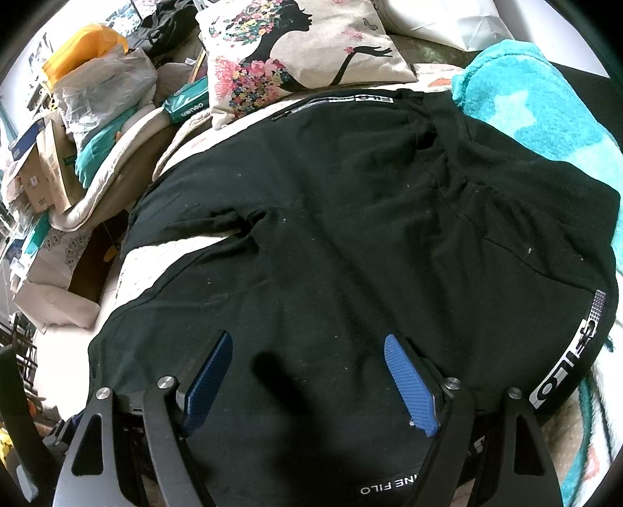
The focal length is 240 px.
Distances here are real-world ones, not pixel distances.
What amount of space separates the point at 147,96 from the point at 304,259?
33.10 inches

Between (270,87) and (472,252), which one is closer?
(472,252)

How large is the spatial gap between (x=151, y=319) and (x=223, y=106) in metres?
0.394

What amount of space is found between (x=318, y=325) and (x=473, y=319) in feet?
0.292

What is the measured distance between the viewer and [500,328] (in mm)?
98

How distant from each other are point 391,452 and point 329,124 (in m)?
0.284

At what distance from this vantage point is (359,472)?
0.259 ft

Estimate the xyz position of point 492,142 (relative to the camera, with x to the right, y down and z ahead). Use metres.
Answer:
(0.148, -0.094, 0.140)

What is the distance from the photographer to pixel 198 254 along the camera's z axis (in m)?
0.185

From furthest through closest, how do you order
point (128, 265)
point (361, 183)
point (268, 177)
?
1. point (128, 265)
2. point (268, 177)
3. point (361, 183)

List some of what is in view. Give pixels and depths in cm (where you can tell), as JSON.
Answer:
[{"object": "floral pillow", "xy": [295, 50]}, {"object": "turquoise towel", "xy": [537, 113]}, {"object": "pants", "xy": [350, 233], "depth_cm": 15.9}]

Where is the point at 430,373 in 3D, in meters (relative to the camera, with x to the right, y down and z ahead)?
(0.045, 0.044, 0.074)

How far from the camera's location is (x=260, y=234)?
0.175 metres

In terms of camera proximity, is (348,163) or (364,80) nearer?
(348,163)

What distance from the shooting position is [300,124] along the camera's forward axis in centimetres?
24.8

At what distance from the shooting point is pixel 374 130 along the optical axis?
0.720 ft

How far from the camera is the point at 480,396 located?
0.059 m

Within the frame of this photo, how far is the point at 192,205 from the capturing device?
215 millimetres
